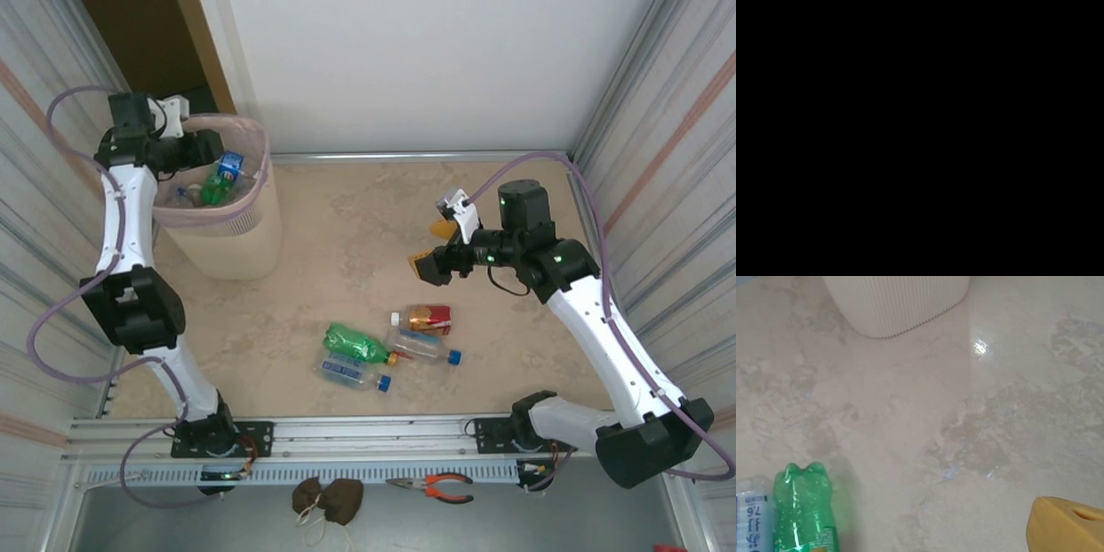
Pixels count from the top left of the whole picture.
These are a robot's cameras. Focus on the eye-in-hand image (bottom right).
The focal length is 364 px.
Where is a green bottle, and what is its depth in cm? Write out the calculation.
Location: (803, 533)
Edge pixels: (774, 535), (837, 533)
Size in the image = √((837 - 774)² + (535 - 533)²) = 63 px
Actual size ≈ 6.1 cm
Distance = focal length × actual size / size in the image = 364 × 6.1 / 63 = 35.2 cm
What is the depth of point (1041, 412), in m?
0.422
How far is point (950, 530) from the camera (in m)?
0.369
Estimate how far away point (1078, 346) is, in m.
0.464
